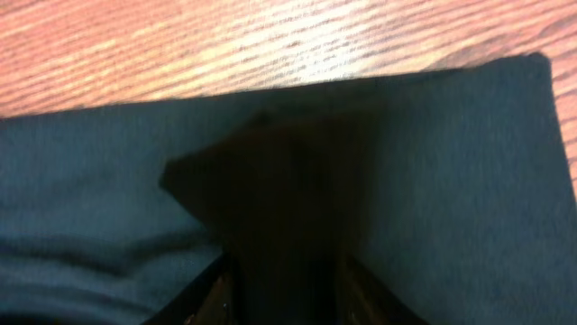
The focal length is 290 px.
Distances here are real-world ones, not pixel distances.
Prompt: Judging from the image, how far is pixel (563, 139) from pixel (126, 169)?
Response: 20.8cm.

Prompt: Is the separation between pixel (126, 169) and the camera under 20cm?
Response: Yes.

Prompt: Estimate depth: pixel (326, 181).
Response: 13.2cm.

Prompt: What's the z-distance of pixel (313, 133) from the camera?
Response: 13.3cm.

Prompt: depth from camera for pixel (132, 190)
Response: 14.2cm.

